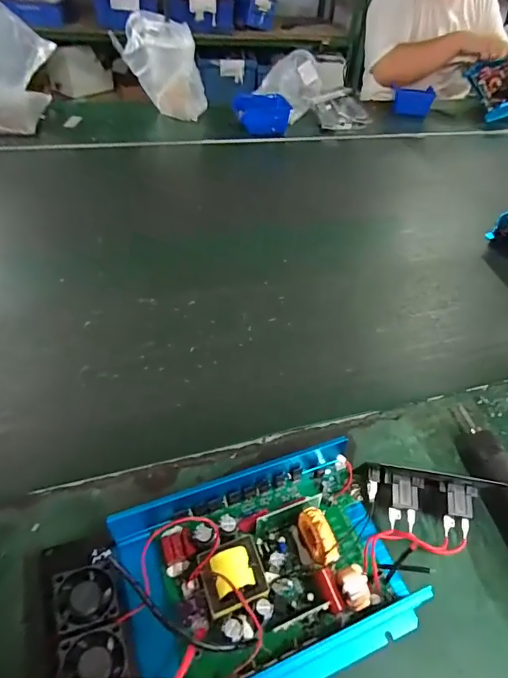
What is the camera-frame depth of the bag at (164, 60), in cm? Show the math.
Edges: (132, 13), (201, 114)
Real span across the line of sight ≈ 29.3 cm
Span in pixels = √((201 − 132)² + (114 − 13)²) = 122 px
Focal length ≈ 430 px
Depth = focal length × real span / span in pixels = 430 × 29.3 / 122 = 103.3 cm
